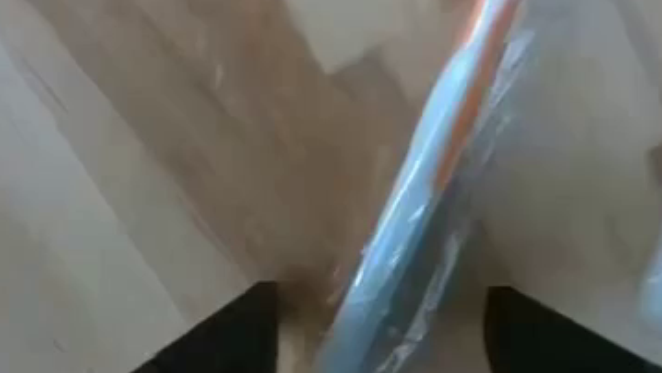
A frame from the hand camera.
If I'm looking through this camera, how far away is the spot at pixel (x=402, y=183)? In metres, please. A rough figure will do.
0.11 metres
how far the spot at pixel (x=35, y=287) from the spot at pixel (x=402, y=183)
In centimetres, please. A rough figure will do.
7 centimetres
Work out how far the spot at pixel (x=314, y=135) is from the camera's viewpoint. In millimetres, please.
107 millimetres
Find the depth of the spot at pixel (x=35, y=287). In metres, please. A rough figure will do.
0.11 metres
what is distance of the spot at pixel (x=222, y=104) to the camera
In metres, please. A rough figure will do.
0.11 metres
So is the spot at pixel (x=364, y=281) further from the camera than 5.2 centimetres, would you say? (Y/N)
Y
